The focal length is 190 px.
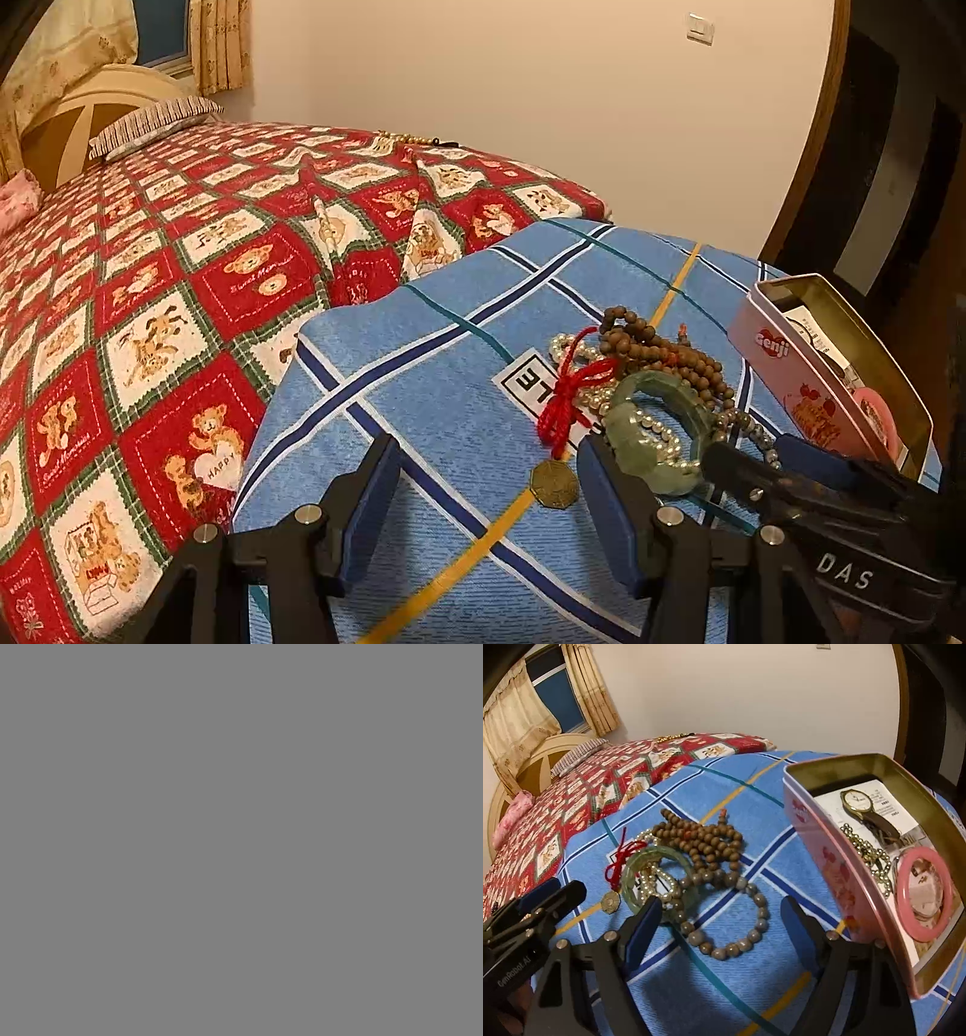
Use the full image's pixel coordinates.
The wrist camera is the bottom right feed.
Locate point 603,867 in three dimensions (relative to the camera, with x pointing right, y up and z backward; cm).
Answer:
(-12.3, -1.8, -17.0)

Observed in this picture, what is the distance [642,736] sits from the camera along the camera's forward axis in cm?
179.7

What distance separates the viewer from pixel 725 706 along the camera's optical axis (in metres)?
1.133

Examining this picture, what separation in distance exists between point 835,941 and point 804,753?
265 millimetres

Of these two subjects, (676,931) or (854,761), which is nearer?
(676,931)

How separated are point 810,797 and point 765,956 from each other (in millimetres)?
109

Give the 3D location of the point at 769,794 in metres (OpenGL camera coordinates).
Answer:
(0.055, 0.061, -0.191)

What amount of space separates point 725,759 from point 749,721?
123.1 centimetres

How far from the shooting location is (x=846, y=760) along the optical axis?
5.67 inches

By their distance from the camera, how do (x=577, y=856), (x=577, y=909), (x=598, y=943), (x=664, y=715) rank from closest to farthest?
(x=598, y=943), (x=577, y=909), (x=577, y=856), (x=664, y=715)

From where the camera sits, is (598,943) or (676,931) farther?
(676,931)

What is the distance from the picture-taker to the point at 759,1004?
79 mm

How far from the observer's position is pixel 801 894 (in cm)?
11.9

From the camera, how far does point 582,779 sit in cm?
59.3

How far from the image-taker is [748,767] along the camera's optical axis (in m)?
0.227

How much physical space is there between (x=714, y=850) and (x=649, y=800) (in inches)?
5.44

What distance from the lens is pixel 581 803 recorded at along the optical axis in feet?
1.081
